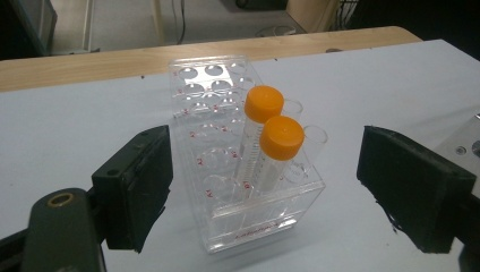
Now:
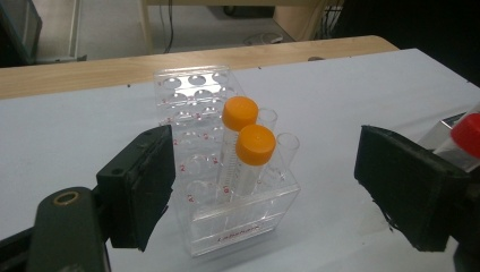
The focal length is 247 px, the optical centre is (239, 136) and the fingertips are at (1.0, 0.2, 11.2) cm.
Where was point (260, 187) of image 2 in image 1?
[282, 183]
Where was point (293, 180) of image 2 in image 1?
[317, 177]
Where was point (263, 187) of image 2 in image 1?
[285, 183]
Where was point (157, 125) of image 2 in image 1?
[171, 117]
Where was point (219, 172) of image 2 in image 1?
[237, 167]
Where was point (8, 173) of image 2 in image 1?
[23, 165]
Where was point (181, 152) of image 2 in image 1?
[198, 145]
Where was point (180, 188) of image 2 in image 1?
[196, 182]
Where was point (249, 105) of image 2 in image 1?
[274, 95]
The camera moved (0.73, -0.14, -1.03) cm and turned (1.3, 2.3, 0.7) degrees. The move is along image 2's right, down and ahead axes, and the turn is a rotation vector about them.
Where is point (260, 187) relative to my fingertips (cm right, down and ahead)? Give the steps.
Match in image 1: (282, 183)
Lens distortion: small, but there's too little parallax to triangulate reliably
Estimated depth ~ 16.8 cm
Right of the camera = (x - centre x) * depth / focal length = (260 - 239) * 16.8 / 247 = 1.4 cm
Down from the camera = (y - centre y) * depth / focal length = (187 - 136) * 16.8 / 247 = 3.5 cm
From the fingertips = (right, down, depth) - fingertips = (1.4, 3.5, 16.8) - (1.0, 0.2, 11.2) = (0.4, 3.3, 5.6) cm
Between the fingers? no
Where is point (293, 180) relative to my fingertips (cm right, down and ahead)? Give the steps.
Match in image 1: (317, 177)
Lens distortion: small
With the camera's turn undone = (317, 177) rotated by (-1.3, -2.3, -0.7) degrees = (307, 181)
Disparity in x = 307 - 293 = 14 px
Pixels from centre = 307 - 239 = 68 px
Depth = (focal length * move right - pixels from centre * move ahead) / disparity = (247 * 0.73 - 68 * (-1.03)) / 14 = (180.31 - (-70.04)) / 14 = 250.35 / 14 = 17.9 cm
Right of the camera = (x - centre x) * depth / focal length = (293 - 239) * 17.9 / 247 = 3.9 cm
Down from the camera = (y - centre y) * depth / focal length = (180 - 136) * 17.9 / 247 = 3.2 cm
From the fingertips = (right, down, depth) - fingertips = (3.9, 3.2, 17.9) - (1.0, 0.2, 11.2) = (2.9, 3.0, 6.7) cm
Between the fingers? no
